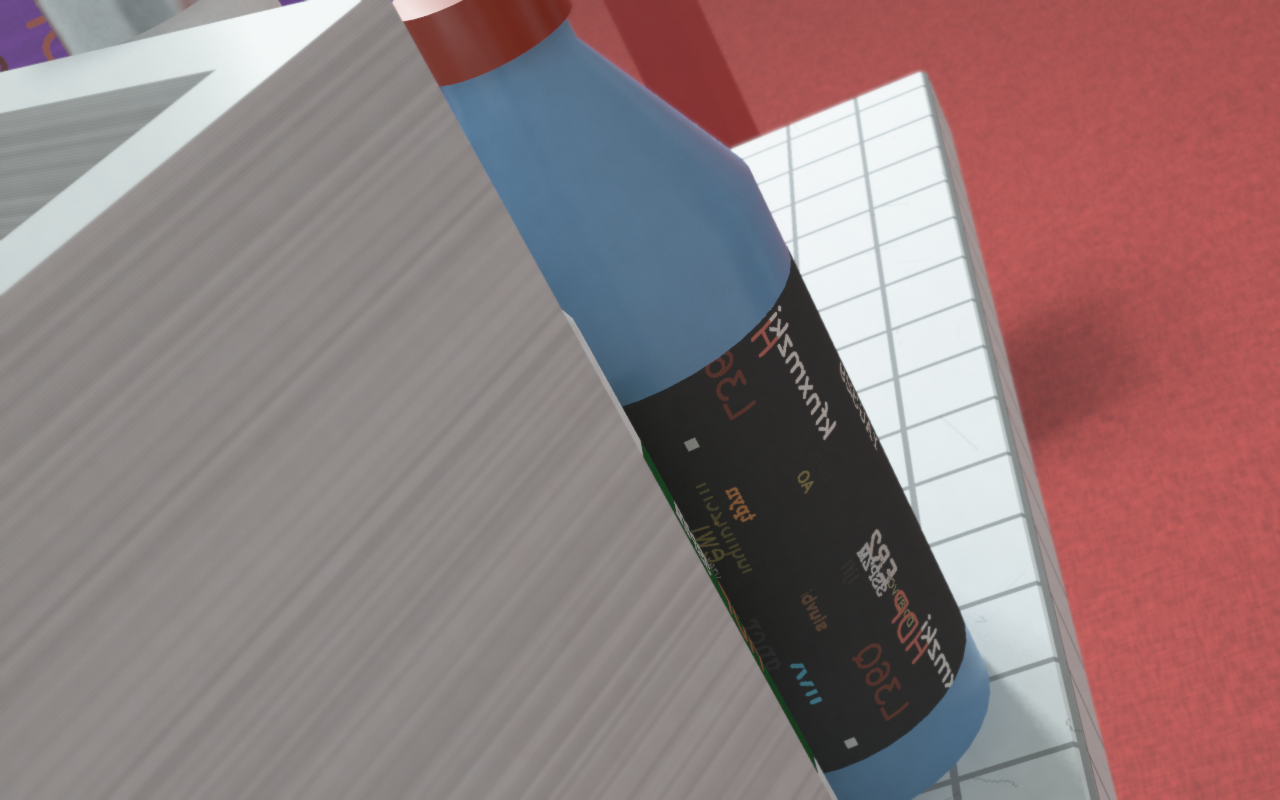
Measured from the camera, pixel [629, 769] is 220mm away.
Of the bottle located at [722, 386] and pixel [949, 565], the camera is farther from pixel [949, 565].
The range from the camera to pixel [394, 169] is 194mm.
